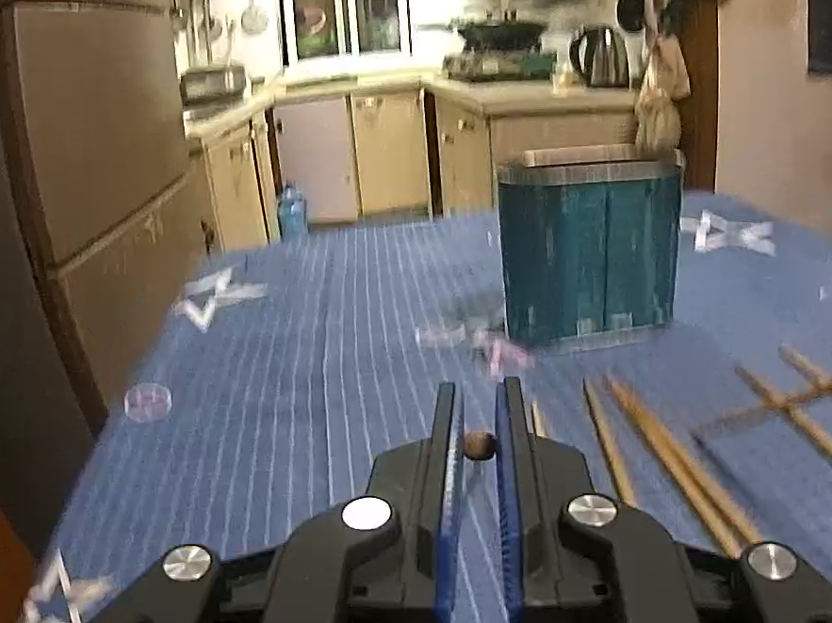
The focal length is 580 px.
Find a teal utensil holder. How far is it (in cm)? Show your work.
Location: (588, 253)
Opposite edges: (501, 251), (677, 238)
Size in the image = sqrt((677 - 501)^2 + (251 - 238)^2) = 176 px
Actual size ≈ 13.9 cm
Depth = focal length * actual size / size in the image = 580 * 13.9 / 176 = 45.8 cm
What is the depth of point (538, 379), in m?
0.421
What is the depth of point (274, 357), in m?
0.469
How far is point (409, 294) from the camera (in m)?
0.576
